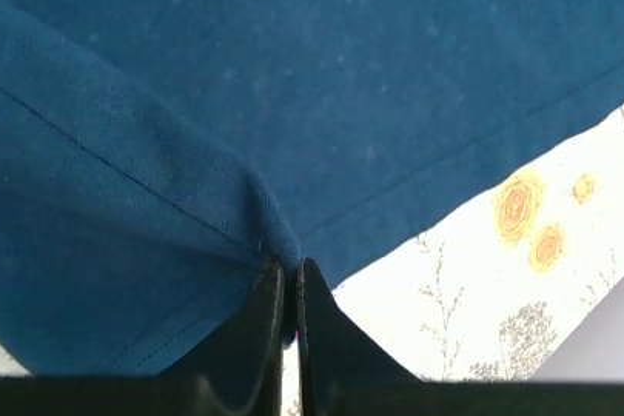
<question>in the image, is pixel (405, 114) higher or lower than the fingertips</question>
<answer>Higher</answer>
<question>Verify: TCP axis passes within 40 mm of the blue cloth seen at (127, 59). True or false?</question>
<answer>False</answer>
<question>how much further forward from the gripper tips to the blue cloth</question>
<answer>Around 55 mm</answer>
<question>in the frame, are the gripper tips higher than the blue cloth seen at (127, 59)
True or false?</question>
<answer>False</answer>
